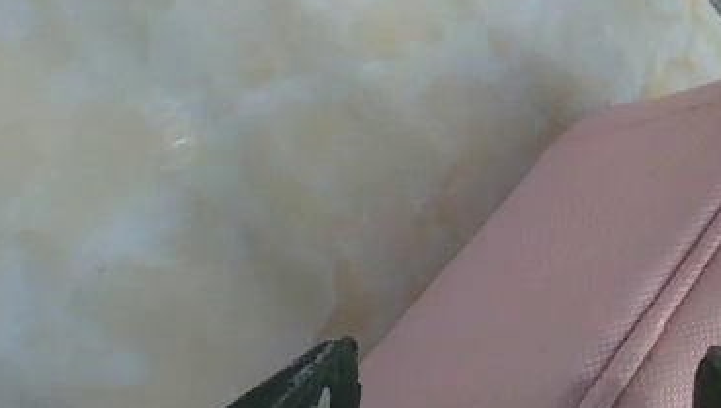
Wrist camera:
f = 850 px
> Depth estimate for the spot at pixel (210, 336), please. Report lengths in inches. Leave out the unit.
8.3
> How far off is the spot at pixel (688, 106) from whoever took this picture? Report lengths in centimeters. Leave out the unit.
21.6
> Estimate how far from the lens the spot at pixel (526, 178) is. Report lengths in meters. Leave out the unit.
0.247
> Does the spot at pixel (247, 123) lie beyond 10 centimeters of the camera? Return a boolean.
true
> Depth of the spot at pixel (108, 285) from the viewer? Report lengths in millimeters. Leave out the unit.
201
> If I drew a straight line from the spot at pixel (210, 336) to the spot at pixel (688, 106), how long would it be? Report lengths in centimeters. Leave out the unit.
13.6
